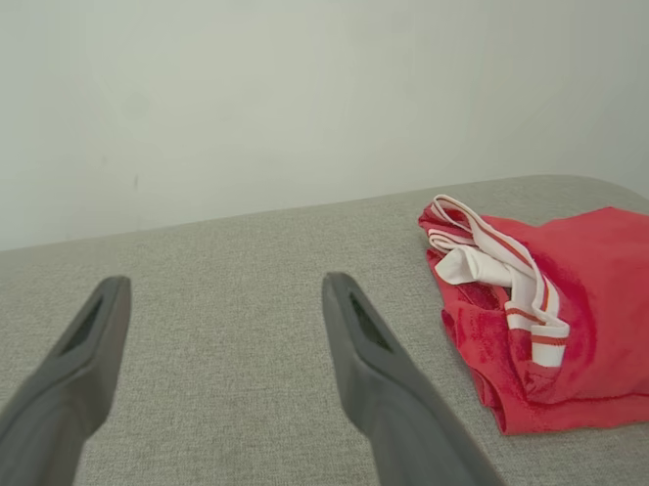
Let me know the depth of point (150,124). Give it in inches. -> approximately 23 in
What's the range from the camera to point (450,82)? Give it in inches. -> approximately 24 in
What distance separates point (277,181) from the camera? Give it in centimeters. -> approximately 64 cm
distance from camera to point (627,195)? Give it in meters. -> approximately 0.48 m
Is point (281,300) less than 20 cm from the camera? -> nope
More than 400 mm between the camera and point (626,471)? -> nope
